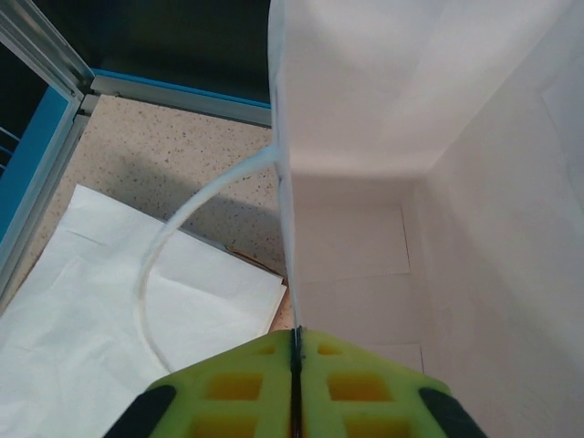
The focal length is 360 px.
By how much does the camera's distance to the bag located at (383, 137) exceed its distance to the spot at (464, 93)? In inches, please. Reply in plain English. The bag located at (383, 137) is farther by 1.5 inches.
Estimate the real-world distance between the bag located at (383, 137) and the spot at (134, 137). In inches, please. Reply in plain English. Best guess: 11.7 inches.
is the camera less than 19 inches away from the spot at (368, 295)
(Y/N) Y
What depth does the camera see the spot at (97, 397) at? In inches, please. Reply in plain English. The depth is 10.6 inches.
